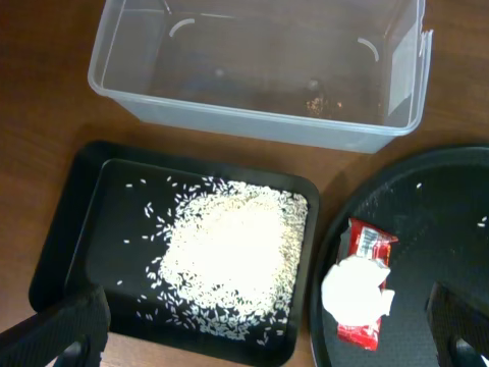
Imagine someone sliding the red-printed wrapper over to the shallow black tray near (88, 256). Right or left, in the image?
Answer: left
moving the gripper 9 centimetres forward: do the fingertips end up past the red-printed wrapper?
Answer: no
